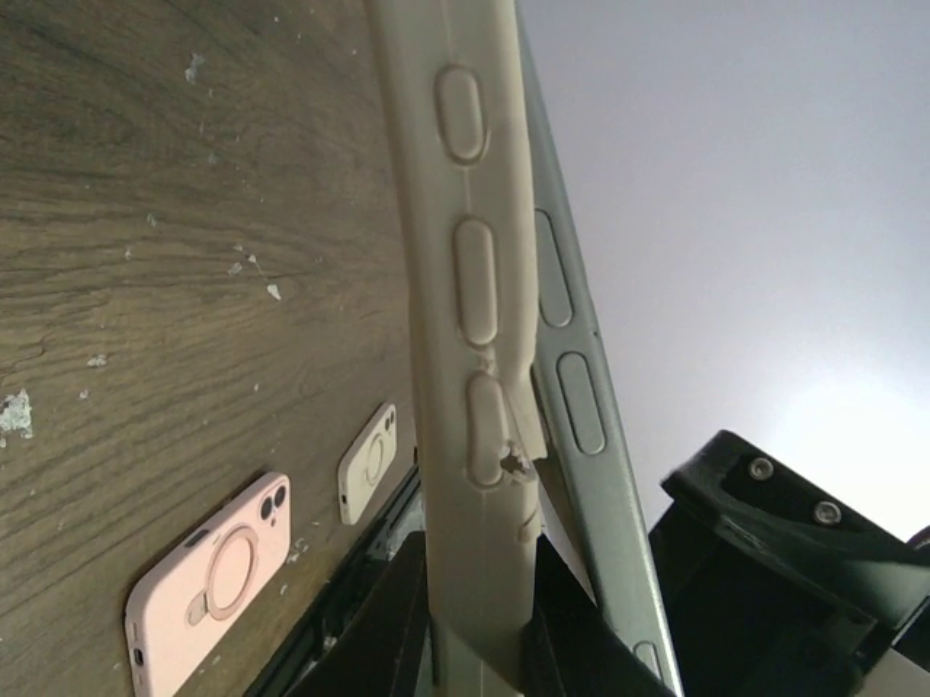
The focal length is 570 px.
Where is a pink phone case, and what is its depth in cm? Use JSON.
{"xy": [185, 603], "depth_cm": 31.6}
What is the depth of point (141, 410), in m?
0.29
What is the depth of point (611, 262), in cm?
82.0
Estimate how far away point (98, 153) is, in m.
0.25
